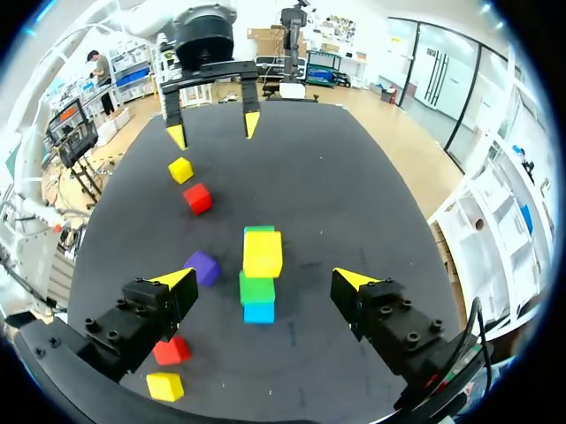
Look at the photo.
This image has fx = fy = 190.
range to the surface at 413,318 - 2 in.
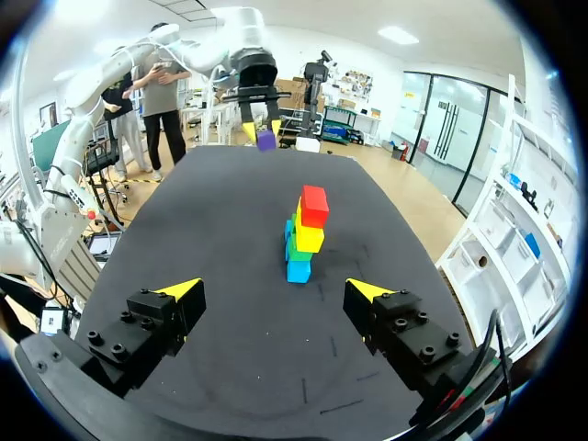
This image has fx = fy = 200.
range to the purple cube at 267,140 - 13 in.
